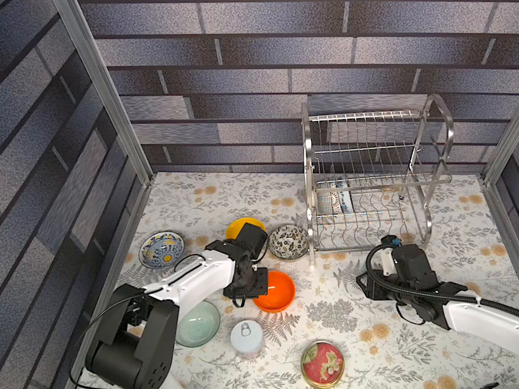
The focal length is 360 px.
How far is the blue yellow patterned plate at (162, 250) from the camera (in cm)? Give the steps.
Opposite edges: (146, 266), (179, 233)
Real span ~ 12.6 cm
Span in the image = sqrt((179 - 146)**2 + (266 - 233)**2) = 47 px
Depth = focal length * real span / span in the image = 360 * 12.6 / 47 = 96.5 cm
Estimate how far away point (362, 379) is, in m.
0.822
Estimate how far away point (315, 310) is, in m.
0.934
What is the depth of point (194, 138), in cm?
115.6
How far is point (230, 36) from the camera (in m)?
0.911
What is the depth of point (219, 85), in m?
1.018
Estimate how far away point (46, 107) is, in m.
0.781
